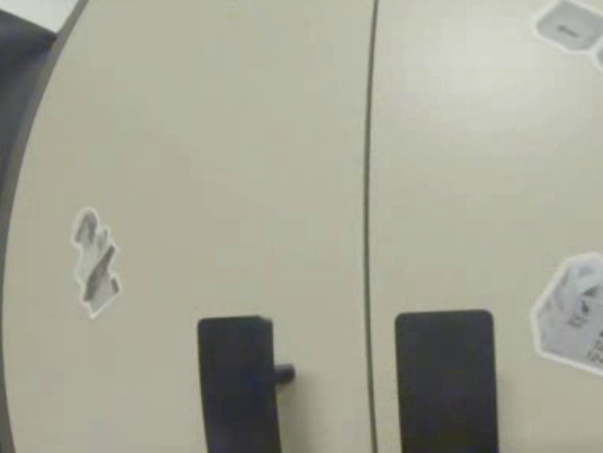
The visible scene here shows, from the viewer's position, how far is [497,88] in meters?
0.188

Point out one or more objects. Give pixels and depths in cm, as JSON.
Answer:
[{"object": "cabinet", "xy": [498, 150], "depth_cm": 18.0}]

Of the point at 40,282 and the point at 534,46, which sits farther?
the point at 40,282

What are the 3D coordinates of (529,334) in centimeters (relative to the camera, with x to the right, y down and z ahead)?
(7.8, 4.2, 15.6)

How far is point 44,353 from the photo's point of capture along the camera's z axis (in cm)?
26.0

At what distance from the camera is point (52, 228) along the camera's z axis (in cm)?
27.8

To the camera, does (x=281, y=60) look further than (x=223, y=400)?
Yes

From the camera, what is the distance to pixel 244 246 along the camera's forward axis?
8.57 inches

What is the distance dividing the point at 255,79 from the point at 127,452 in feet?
0.704

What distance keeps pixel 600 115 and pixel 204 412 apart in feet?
0.641

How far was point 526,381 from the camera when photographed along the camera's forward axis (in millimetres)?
152

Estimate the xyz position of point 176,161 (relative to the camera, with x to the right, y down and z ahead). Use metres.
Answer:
(-0.064, -0.038, 0.248)

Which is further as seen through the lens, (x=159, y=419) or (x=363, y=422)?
(x=159, y=419)

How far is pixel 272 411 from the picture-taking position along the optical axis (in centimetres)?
16.0

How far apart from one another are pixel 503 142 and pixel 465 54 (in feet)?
0.172

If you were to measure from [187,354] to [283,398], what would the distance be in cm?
5.2

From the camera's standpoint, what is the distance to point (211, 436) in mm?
167

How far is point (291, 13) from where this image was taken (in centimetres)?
25.1
